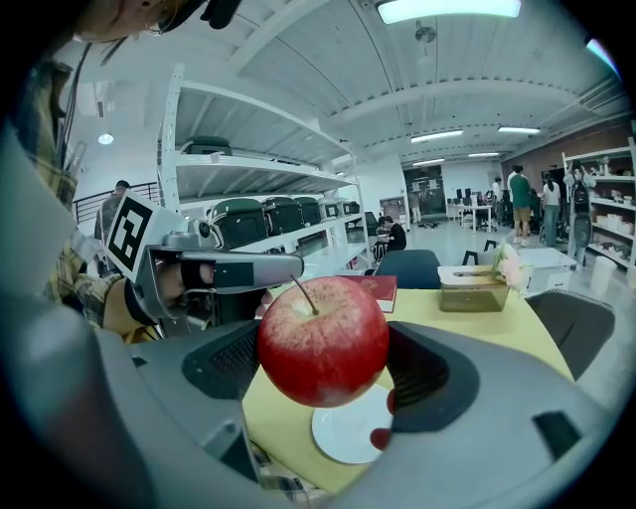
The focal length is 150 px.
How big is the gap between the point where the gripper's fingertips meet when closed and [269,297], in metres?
0.077

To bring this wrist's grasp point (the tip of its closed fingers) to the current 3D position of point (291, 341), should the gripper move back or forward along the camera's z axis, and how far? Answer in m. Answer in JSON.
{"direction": "back", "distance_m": 0.042}

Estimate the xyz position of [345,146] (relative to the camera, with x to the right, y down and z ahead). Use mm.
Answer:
(291, -1299, 1657)

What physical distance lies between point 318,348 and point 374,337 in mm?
28

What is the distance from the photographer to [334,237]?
7.836 ft

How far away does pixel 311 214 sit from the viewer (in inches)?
48.85

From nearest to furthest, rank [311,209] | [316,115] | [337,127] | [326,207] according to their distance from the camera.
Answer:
[311,209] → [326,207] → [316,115] → [337,127]

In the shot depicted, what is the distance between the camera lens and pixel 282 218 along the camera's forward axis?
919 millimetres

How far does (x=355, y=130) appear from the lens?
289.0cm

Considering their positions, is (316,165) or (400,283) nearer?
(400,283)

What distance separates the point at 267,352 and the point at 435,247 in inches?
151.80

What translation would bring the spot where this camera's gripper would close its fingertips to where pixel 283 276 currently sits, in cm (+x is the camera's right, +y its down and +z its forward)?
(-2.8, -2.9, 2.6)

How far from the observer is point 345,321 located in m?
0.068

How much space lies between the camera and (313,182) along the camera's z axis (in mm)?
1394

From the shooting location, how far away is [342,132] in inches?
113.75

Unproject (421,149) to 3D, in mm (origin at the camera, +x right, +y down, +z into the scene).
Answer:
(3437, -3466, 4040)

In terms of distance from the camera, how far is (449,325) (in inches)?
12.16

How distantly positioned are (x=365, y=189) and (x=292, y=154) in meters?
4.199

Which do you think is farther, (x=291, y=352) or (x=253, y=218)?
(x=253, y=218)

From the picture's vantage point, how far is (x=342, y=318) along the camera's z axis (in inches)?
2.72

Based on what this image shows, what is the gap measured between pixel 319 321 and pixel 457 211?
6814 millimetres

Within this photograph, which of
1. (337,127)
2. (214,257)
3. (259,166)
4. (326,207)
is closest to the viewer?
(214,257)

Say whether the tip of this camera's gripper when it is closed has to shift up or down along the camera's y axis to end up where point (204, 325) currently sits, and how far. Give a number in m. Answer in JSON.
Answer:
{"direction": "down", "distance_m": 0.021}

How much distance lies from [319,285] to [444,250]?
3.645 meters

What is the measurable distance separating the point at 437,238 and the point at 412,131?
9.433ft

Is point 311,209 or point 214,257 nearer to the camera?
point 214,257

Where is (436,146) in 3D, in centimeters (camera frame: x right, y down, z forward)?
(381.1, -344.3, 367.0)
